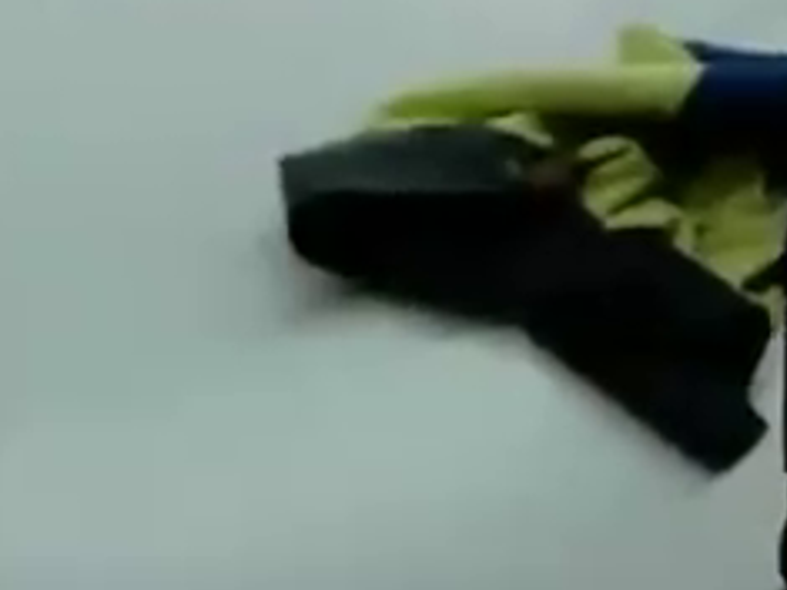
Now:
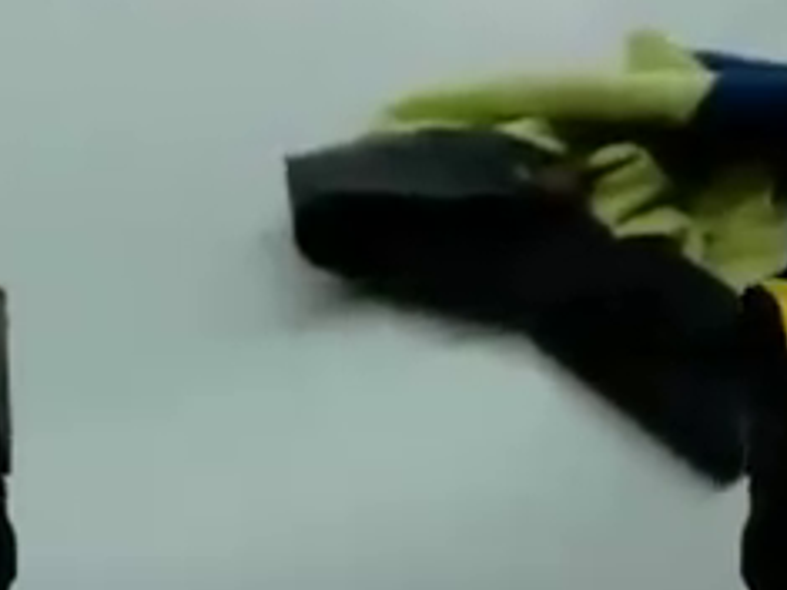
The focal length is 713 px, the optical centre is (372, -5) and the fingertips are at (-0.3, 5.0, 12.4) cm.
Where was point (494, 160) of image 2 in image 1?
[485, 156]
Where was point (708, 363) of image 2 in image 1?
[702, 354]
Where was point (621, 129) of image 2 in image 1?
[611, 122]
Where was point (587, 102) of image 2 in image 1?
[578, 96]
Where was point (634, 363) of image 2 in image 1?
[629, 356]
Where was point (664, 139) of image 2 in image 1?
[654, 131]
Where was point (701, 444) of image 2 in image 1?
[694, 432]
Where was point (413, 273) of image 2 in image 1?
[407, 269]
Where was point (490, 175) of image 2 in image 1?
[481, 172]
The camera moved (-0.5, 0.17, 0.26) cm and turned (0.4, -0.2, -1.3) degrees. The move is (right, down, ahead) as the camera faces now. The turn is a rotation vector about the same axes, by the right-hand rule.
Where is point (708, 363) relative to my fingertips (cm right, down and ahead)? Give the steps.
In image 1: (702, 354)
Lens distortion: too large to triangulate
Depth by eye ≈ 21.1 cm
Right of the camera ≈ 12.1 cm
Down from the camera ≈ 13.3 cm
From the fingertips = (right, down, depth) − fingertips = (12.1, 13.3, 21.1) − (-0.3, 5.0, 12.4) = (12.4, 8.3, 8.7) cm
Between the fingers? no
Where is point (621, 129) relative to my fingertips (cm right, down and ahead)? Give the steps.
In image 1: (611, 122)
Lens distortion: too large to triangulate
Depth by eye ≈ 30.4 cm
Right of the camera ≈ 11.2 cm
Down from the camera ≈ 6.0 cm
From the fingertips = (right, down, depth) − fingertips = (11.2, 6.0, 30.4) − (-0.3, 5.0, 12.4) = (11.5, 1.0, 18.0) cm
Between the fingers? no
